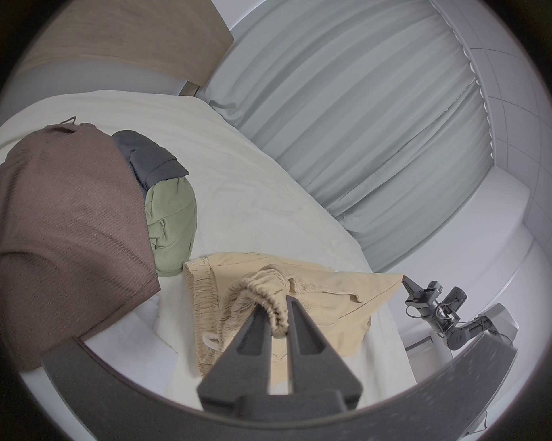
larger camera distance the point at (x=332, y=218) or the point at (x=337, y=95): The point at (x=332, y=218).
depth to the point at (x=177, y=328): 12 centimetres.
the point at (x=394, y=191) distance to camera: 114 centimetres.
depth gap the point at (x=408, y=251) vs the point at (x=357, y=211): 25 centimetres.
